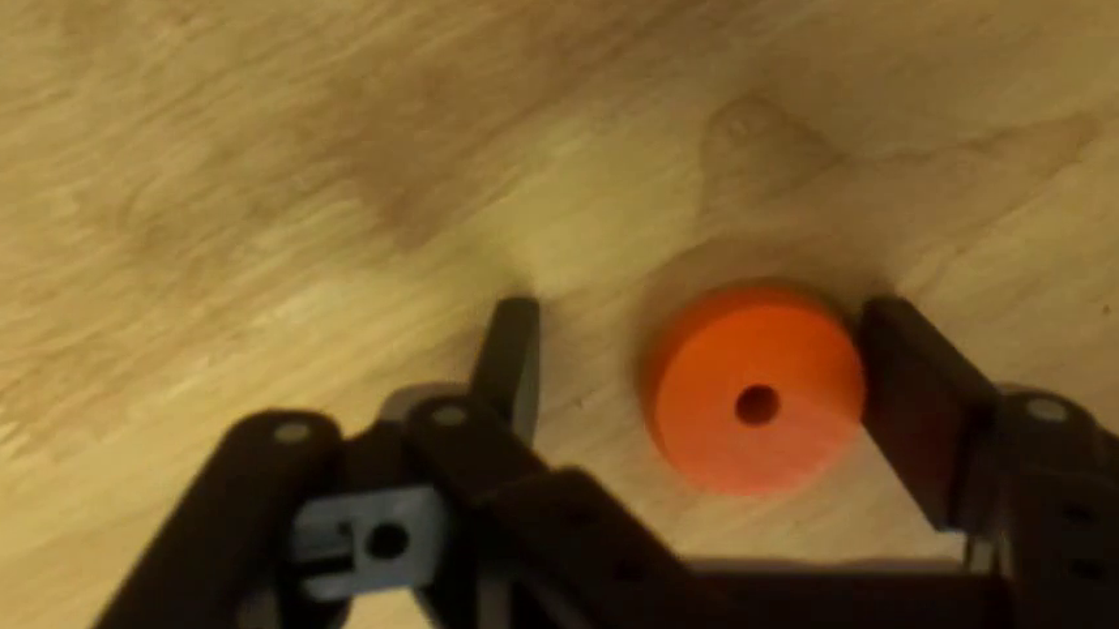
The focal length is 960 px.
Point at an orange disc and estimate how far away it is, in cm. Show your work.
Pixel: (754, 383)
Endpoints: (646, 403), (863, 376)
Span in the image = √((863 − 646)² + (403 − 376)²) = 219 px
Real span ≈ 3.6 cm
Distance from the camera = focal length × real span ÷ span in the image = 960 × 3.6 ÷ 219 = 15.8 cm
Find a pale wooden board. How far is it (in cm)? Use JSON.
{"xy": [220, 63], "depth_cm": 15.1}
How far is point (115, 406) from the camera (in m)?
0.167
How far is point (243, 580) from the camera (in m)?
0.091
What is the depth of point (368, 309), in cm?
16.4
